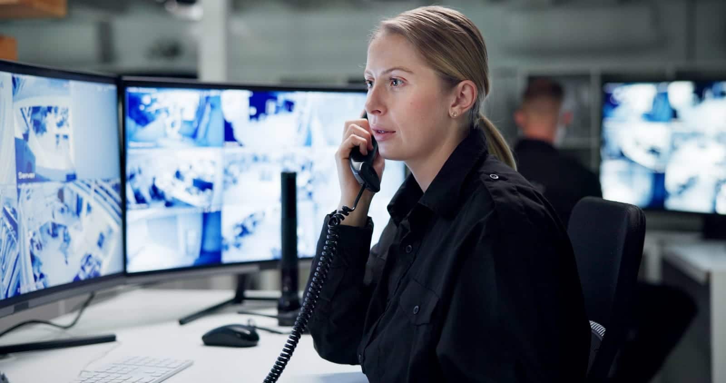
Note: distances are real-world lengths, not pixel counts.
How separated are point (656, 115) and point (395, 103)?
3.00m

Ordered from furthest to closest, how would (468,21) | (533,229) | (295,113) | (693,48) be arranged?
(693,48) → (295,113) → (468,21) → (533,229)

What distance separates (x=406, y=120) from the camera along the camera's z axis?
1.22 m

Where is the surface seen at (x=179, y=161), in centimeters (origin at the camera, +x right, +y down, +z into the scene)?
(-46, -8, 167)

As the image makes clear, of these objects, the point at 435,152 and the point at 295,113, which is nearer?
the point at 435,152

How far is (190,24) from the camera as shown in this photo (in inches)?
288

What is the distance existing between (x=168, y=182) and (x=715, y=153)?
2.90 meters

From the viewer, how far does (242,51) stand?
712 centimetres

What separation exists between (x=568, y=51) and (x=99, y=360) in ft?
18.7

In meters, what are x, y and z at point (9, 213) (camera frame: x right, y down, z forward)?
(-0.70, 0.04, 1.33)

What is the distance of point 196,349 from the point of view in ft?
4.83

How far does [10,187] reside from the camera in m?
1.34

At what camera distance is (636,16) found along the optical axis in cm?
611

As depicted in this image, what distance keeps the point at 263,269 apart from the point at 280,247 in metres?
0.07

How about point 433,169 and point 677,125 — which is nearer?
point 433,169

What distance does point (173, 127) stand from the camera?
5.45 ft

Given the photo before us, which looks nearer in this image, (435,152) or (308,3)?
(435,152)

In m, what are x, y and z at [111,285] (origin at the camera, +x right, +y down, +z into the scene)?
(-0.61, 0.23, 1.62)

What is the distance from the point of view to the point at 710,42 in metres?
5.97

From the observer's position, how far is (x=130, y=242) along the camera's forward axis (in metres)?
1.64

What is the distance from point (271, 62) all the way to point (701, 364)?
194 inches

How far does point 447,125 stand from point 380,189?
643mm

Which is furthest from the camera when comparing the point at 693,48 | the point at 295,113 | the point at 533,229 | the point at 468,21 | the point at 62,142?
the point at 693,48
